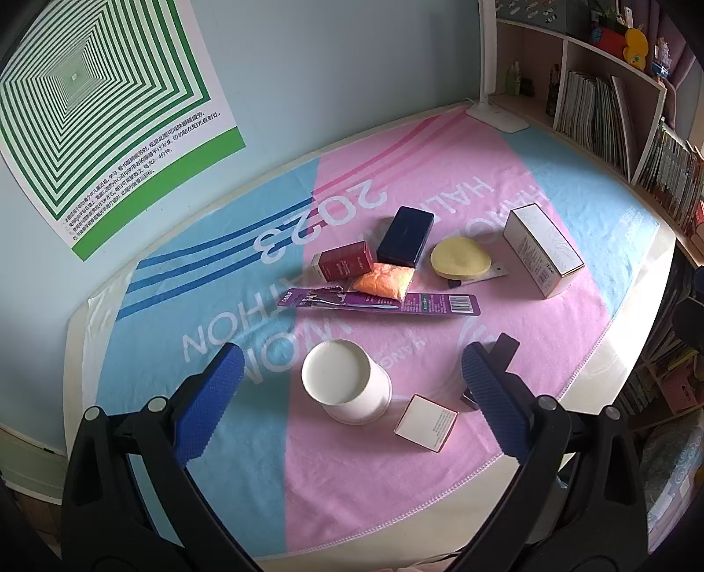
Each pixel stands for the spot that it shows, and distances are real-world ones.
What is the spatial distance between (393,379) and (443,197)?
281 millimetres

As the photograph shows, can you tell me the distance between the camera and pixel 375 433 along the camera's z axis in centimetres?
22.9

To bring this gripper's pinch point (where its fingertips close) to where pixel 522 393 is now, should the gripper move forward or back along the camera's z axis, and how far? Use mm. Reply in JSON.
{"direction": "back", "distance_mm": 61}

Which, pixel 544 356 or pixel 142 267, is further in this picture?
pixel 142 267

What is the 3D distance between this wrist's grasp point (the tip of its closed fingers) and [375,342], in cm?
16.0

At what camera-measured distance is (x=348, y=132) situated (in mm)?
565

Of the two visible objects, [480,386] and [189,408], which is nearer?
[189,408]

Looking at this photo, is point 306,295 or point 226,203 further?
point 226,203

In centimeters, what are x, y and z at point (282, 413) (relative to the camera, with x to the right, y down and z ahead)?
(-7.5, 14.6, 25.3)

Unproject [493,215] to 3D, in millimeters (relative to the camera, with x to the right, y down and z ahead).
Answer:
(207, -88, 356)

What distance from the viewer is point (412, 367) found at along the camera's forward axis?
261 mm

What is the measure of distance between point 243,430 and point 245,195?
16.67 inches

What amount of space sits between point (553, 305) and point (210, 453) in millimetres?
439

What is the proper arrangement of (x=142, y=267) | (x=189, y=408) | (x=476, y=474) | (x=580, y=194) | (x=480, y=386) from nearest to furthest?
(x=189, y=408)
(x=480, y=386)
(x=476, y=474)
(x=580, y=194)
(x=142, y=267)

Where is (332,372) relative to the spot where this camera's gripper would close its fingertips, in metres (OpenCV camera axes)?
(-0.015, 0.036, 0.059)

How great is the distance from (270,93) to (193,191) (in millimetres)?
252

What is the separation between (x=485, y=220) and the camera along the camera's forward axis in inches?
13.89

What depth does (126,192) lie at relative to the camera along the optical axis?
386 millimetres

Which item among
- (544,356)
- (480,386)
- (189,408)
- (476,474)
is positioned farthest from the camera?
(544,356)

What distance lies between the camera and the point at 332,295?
316mm

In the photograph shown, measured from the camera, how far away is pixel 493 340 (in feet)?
0.848

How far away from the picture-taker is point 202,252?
1.383ft

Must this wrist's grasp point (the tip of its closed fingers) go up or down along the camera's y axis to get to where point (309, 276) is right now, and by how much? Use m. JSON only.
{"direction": "up", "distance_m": 0.034}

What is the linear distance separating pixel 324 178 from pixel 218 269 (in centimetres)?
24.6

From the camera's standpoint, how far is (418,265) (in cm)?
33.0

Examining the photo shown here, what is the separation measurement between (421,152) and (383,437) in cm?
47.7

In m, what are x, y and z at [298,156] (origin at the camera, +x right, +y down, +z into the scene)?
(-0.120, -0.262, 0.552)
